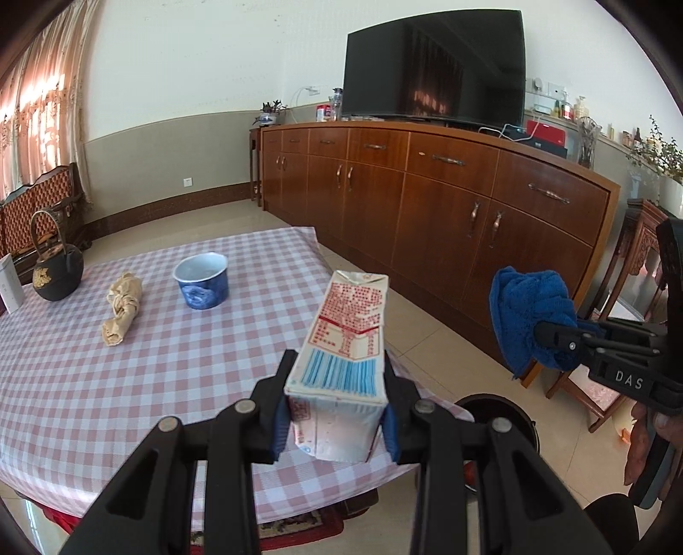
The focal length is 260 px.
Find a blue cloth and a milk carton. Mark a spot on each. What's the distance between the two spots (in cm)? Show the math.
Blue cloth: at (523, 301), depth ≈ 16.2 cm
Milk carton: at (335, 392), depth ≈ 8.5 cm
Difference across the image ≈ 14.7 cm
Depth difference = 16.2 − 8.5 = 7.7 cm
Distance = √(difference across the image² + depth difference²) = √(14.7² + 7.7²) = 16.6 cm
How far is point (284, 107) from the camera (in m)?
2.067
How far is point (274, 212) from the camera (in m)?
2.104
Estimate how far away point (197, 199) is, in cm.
228.0
